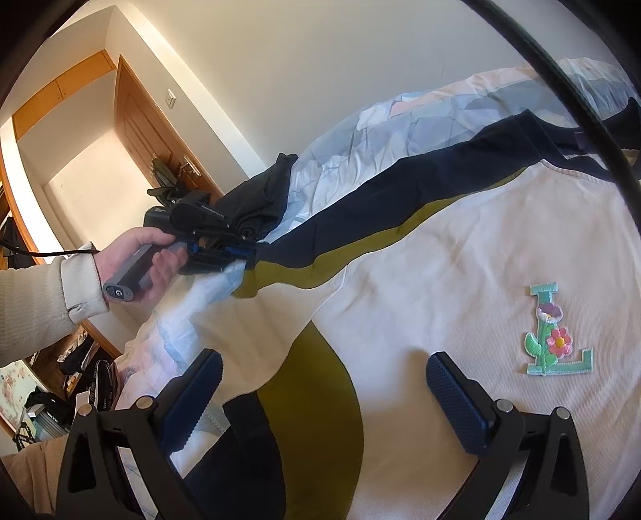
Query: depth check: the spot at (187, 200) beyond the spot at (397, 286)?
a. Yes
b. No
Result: a.
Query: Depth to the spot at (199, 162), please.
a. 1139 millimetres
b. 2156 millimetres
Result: a.
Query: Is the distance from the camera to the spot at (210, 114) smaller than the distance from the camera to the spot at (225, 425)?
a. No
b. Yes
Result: a.
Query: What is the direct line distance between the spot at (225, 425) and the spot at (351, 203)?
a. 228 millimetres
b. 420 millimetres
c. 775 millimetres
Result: a.
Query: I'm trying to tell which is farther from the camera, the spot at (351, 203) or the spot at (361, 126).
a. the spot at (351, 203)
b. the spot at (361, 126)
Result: b.
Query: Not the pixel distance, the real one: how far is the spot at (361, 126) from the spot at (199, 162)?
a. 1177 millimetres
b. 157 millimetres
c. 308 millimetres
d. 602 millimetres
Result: a.
